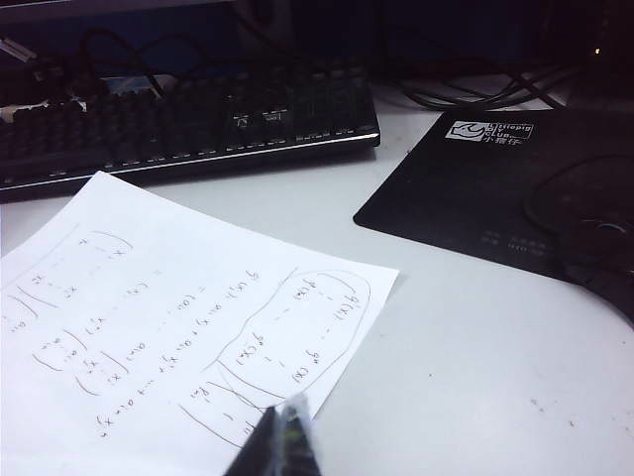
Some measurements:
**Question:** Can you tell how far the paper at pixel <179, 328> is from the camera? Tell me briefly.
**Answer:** Approximately 280 millimeters.

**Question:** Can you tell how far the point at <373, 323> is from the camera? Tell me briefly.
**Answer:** Approximately 267 millimeters.

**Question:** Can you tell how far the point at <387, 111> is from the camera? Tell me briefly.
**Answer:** Approximately 494 millimeters.

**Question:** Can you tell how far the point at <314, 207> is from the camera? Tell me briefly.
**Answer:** Approximately 367 millimeters.

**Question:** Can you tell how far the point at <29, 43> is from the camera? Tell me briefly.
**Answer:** Approximately 515 millimeters.

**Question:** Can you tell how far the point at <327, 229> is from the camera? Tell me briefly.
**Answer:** Approximately 343 millimeters.

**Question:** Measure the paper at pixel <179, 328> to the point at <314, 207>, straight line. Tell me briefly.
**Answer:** Estimated: 144 millimeters.

